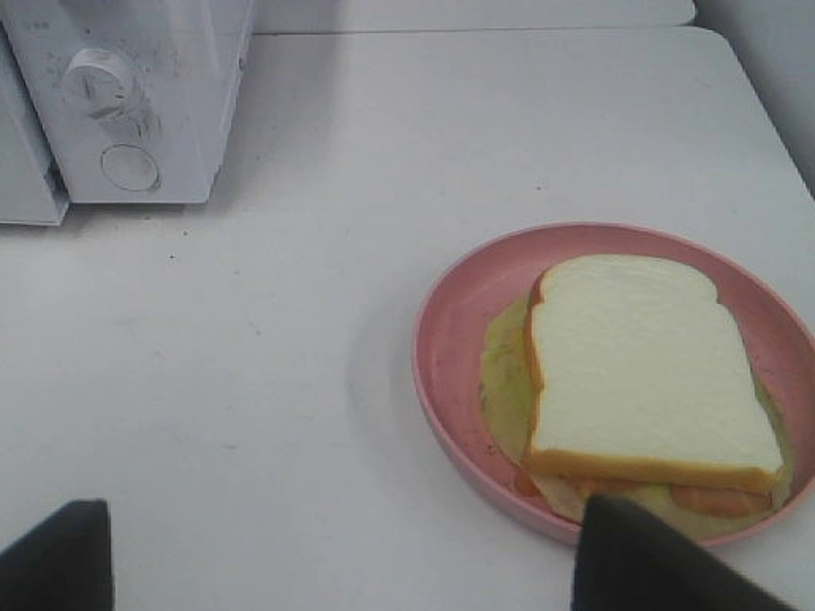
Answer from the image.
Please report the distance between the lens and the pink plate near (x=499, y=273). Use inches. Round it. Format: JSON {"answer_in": 19}
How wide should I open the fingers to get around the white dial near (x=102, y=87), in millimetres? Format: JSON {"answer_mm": 41}
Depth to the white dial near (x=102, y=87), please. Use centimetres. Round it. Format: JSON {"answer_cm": 44}
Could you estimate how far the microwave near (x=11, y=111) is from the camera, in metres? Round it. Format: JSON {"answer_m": 0.47}
